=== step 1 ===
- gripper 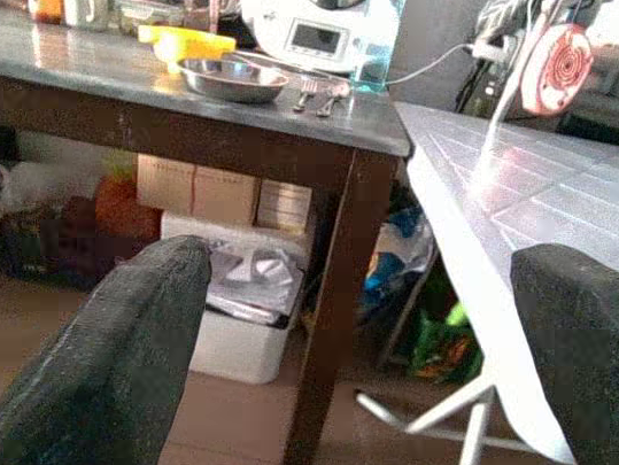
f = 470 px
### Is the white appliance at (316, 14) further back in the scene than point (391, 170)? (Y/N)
Y

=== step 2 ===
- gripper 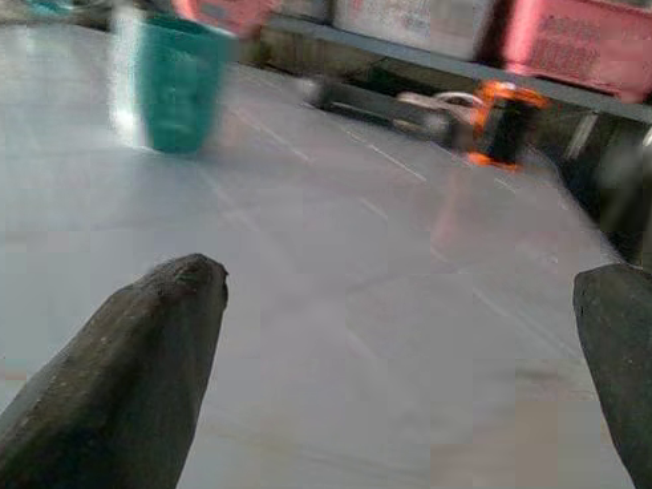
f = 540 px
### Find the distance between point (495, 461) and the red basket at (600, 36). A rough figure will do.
I'd say 0.75 meters.

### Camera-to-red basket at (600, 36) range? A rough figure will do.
Looks like 0.75 meters.

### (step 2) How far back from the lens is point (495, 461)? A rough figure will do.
Roughly 0.20 meters.

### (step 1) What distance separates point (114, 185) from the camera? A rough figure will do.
Roughly 1.24 meters.

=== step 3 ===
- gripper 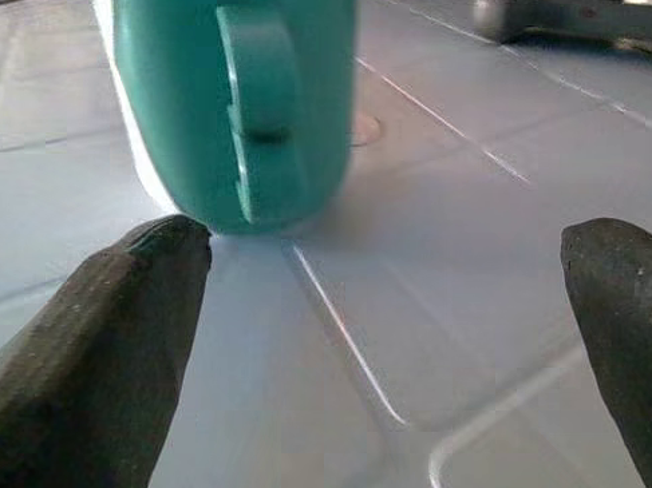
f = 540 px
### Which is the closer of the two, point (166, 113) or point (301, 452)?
Going with point (301, 452).

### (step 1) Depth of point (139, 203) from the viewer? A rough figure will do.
Around 1.20 meters.

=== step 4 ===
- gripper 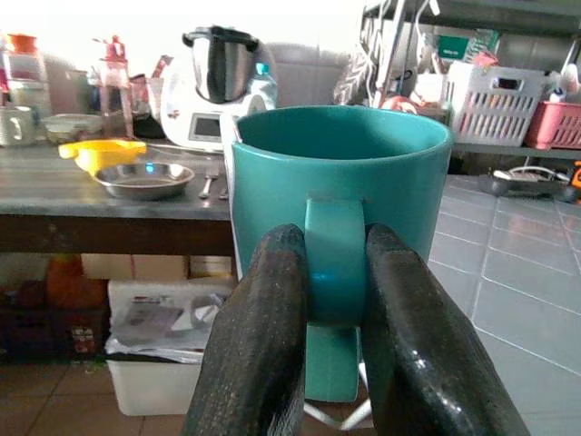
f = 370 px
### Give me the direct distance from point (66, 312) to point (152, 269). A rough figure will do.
Just about 0.30 meters.

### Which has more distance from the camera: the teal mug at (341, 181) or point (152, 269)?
I think point (152, 269).

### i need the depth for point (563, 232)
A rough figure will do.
It's 0.60 meters away.

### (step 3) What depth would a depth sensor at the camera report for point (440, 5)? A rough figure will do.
That's 0.50 meters.

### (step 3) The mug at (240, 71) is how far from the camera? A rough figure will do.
0.12 meters from the camera.

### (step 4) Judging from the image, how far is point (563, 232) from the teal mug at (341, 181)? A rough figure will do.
Just about 0.67 meters.

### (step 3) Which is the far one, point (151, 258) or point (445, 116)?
Point (445, 116) is the farther one.

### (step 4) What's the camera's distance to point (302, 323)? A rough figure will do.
Around 0.06 meters.

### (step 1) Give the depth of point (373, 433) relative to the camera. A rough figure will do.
Around 1.05 meters.

